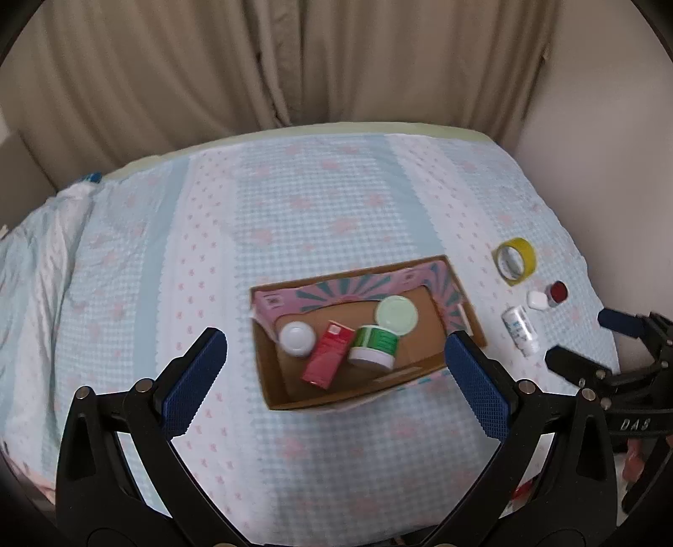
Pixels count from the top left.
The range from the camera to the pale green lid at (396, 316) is 16 inches.
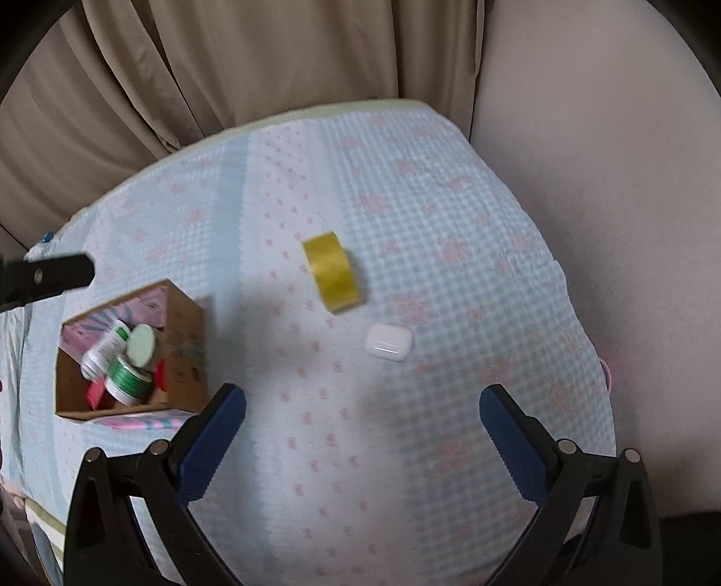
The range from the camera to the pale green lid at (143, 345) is 12 inches.
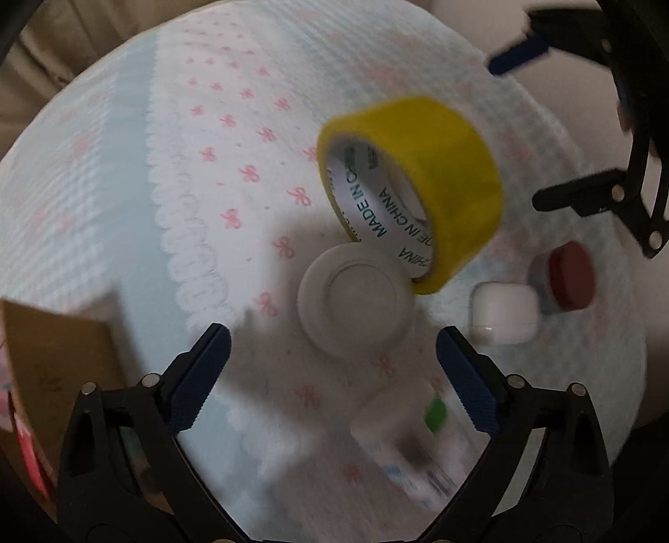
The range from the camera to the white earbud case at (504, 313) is 5 inches.
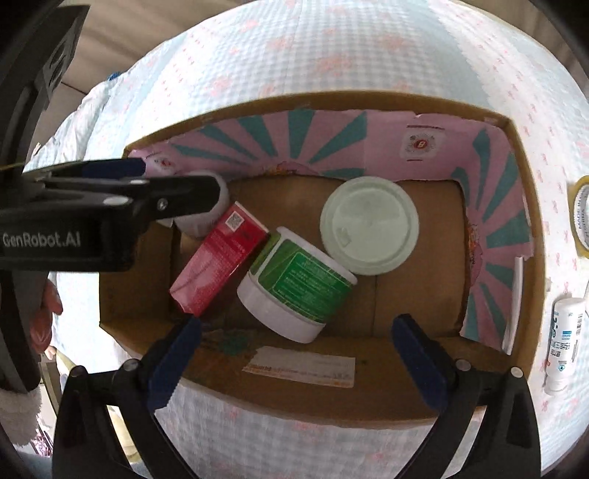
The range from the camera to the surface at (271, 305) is 5 inches.
